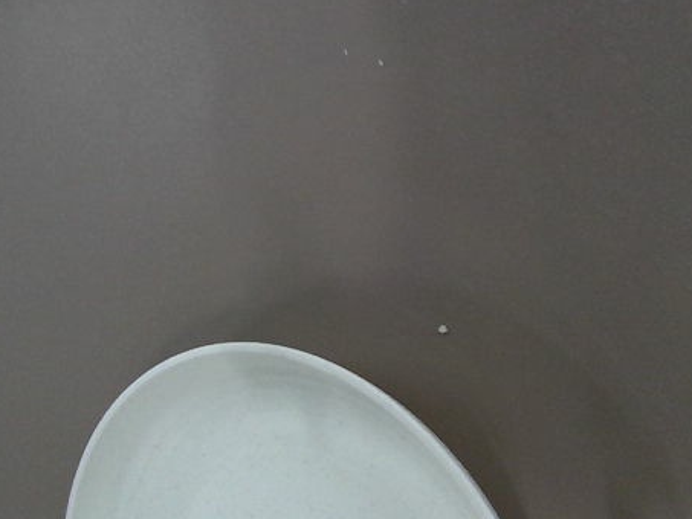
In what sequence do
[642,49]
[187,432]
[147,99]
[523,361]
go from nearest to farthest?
[642,49] < [523,361] < [187,432] < [147,99]

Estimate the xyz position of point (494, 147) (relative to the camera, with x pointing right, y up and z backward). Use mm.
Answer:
(44, 33, -207)

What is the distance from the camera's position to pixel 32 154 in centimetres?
33.0

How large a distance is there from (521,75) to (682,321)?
81mm

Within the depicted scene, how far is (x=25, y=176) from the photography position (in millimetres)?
334

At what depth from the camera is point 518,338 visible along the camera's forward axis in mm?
205

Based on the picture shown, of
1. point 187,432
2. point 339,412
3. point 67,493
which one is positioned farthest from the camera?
point 67,493

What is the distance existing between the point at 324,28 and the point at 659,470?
17.1cm

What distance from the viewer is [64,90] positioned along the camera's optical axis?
0.316 m

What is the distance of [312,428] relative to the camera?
237 mm

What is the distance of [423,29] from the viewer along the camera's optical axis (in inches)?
8.62

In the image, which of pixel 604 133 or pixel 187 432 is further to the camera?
pixel 187 432

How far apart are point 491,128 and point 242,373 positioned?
0.374 ft

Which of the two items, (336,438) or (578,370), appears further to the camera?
(336,438)

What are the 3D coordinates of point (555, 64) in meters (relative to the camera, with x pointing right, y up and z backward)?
(0.059, 0.055, -0.197)

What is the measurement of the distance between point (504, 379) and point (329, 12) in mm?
133

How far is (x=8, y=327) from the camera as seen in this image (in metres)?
0.344

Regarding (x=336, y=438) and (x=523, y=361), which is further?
(x=336, y=438)

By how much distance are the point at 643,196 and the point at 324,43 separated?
0.383 feet

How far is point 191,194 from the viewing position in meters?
0.276

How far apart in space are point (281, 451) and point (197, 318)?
64 millimetres

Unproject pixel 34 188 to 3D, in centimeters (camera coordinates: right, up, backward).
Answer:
(-14.3, 3.3, -33.0)

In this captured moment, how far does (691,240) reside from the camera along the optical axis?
0.178 metres
